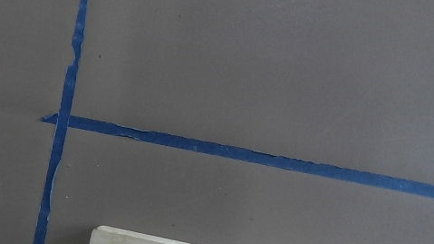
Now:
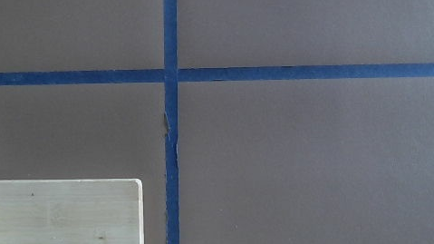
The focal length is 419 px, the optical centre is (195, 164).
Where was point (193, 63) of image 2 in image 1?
out of view
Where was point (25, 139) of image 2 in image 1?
out of view
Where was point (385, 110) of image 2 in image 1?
out of view
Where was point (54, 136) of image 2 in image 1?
out of view
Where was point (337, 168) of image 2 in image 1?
out of view
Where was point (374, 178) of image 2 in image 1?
out of view
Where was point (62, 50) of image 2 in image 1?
out of view
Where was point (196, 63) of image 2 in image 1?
out of view
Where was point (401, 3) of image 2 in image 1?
out of view
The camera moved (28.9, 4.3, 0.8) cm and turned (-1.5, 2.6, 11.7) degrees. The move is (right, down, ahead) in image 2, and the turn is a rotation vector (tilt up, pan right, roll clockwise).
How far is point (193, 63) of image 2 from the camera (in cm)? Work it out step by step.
In image 1: out of view, so can't triangulate
Depth ~ 32.3 cm
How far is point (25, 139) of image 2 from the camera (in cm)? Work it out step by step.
In image 1: out of view, so can't triangulate
Depth ~ 33.0 cm
